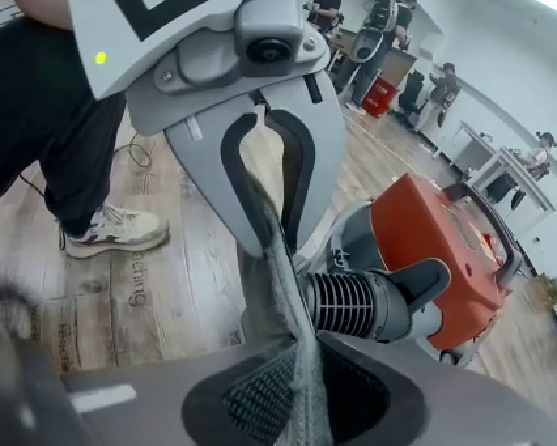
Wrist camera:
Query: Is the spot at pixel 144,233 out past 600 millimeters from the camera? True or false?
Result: false
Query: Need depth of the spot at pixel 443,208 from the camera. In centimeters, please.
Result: 17.2 centimeters
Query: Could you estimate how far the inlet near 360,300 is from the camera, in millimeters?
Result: 120 millimeters
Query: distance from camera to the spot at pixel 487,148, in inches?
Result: 68.9 inches
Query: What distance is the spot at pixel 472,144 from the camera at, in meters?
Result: 2.438 meters
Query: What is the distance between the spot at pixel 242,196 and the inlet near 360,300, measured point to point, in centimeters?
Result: 10.1 centimeters
